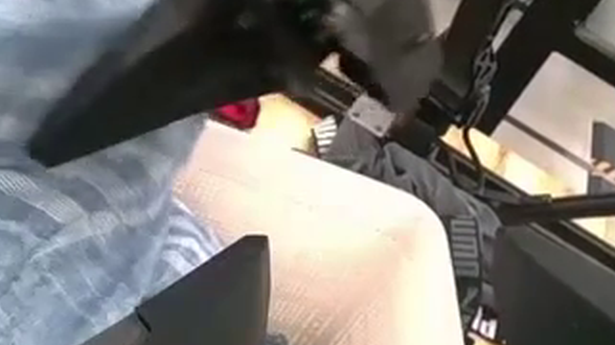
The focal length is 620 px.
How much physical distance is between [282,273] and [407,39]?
0.235 metres

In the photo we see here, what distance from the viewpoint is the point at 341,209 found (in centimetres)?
34.4

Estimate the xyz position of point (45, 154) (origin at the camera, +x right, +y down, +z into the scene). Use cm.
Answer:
(-6.8, -0.5, 16.2)

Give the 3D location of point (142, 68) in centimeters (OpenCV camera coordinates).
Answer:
(-4.2, -2.7, 16.1)

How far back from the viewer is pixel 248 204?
0.342 m

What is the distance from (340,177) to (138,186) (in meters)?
0.167

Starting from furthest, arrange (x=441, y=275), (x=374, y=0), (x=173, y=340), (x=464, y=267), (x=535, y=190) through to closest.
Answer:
(x=535, y=190) > (x=464, y=267) > (x=441, y=275) > (x=374, y=0) > (x=173, y=340)

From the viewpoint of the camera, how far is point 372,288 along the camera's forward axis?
0.364 metres

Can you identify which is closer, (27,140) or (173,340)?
(173,340)

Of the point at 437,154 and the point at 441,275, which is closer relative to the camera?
the point at 441,275

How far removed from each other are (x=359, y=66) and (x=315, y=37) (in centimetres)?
1.4

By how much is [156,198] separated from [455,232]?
1.592ft

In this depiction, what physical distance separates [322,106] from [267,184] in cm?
41.4

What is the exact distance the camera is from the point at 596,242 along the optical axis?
2.445 feet

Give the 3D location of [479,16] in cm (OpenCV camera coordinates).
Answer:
(15.8, -14.3, 55.9)

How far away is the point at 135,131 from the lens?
16.8 cm

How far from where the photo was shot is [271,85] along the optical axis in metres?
0.186

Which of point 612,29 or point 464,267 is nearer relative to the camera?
point 464,267

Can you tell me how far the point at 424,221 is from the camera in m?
0.340

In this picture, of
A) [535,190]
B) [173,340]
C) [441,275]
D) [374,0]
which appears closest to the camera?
[173,340]

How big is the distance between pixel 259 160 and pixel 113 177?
6.18 inches

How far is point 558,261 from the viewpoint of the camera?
9.1 centimetres

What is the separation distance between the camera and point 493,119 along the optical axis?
3.670 feet
